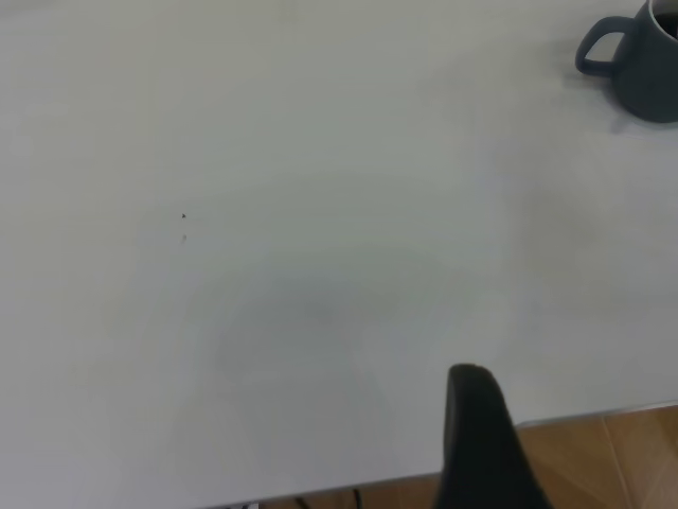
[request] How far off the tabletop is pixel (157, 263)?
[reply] 0.0 centimetres.
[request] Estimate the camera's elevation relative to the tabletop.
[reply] 46.6 centimetres.
